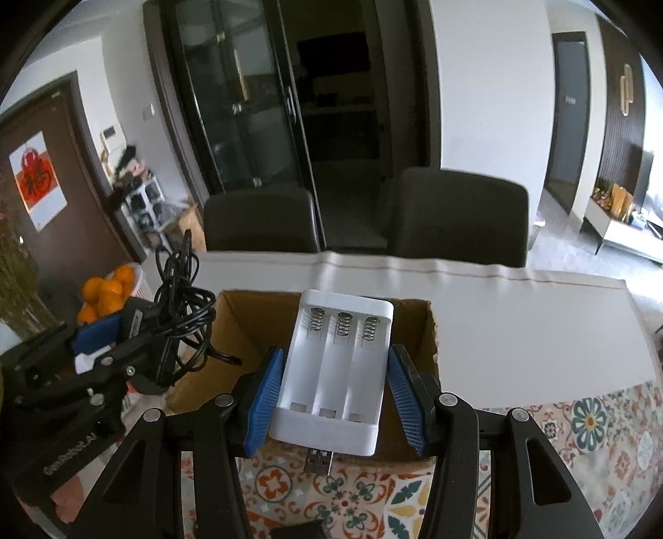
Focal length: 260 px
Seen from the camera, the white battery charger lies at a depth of 4.4 inches.
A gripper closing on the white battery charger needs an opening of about 1.8 inches.
